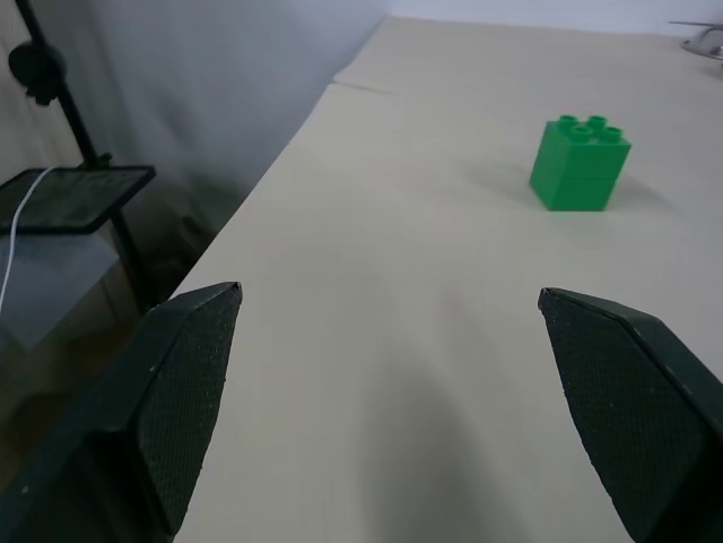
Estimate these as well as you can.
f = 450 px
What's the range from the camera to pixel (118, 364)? 6.3 cm
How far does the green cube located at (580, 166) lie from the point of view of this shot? 23.2 cm
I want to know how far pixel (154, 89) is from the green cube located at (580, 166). 90.8 cm
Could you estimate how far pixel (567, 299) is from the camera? 9.2 cm
